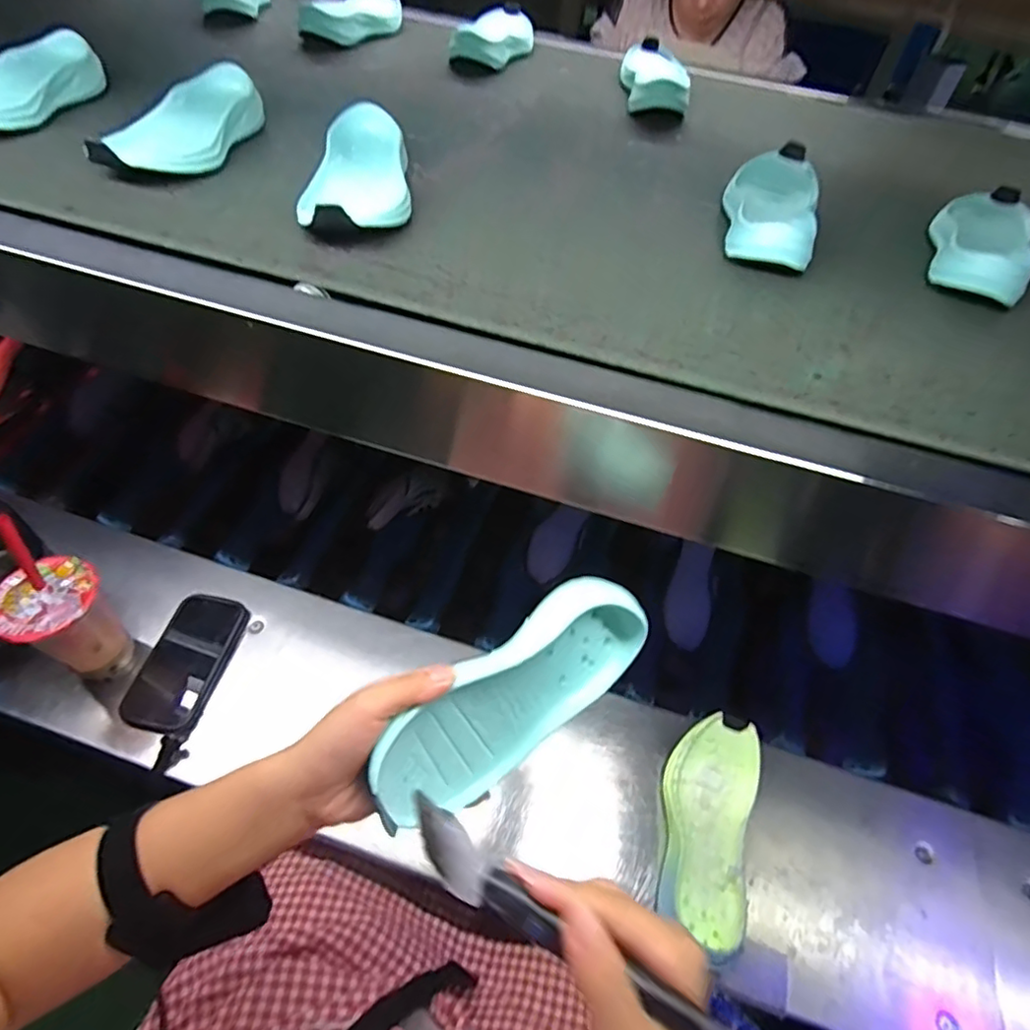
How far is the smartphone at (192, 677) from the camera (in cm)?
66.8
